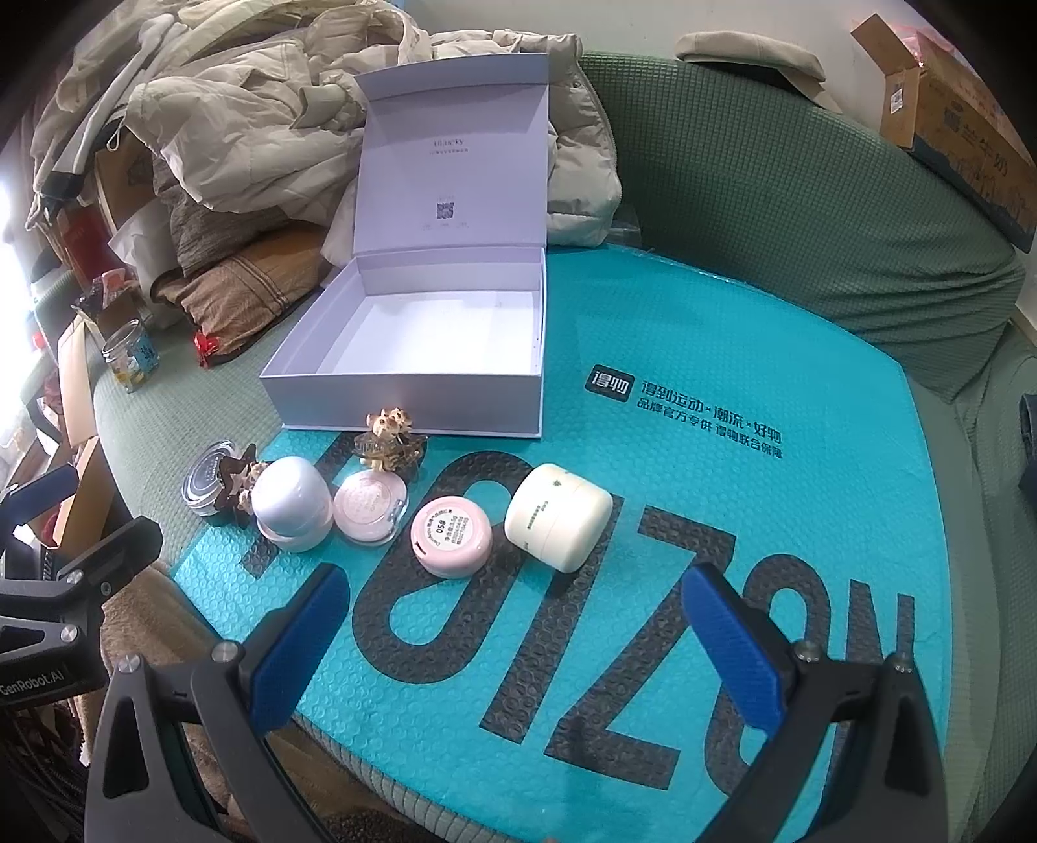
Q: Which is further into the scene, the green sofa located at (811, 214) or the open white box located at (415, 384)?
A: Probably the green sofa.
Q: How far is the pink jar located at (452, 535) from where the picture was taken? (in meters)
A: The pink jar located at (452, 535) sits about 0.228 m away.
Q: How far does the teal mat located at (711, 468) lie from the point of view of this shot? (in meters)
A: That's 0.277 m.
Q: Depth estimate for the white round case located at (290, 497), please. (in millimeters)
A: It's roughly 201 mm from the lens.
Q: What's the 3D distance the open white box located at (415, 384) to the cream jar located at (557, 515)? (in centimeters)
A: The distance is about 13.1 cm.
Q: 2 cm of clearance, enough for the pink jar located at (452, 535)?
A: Nope
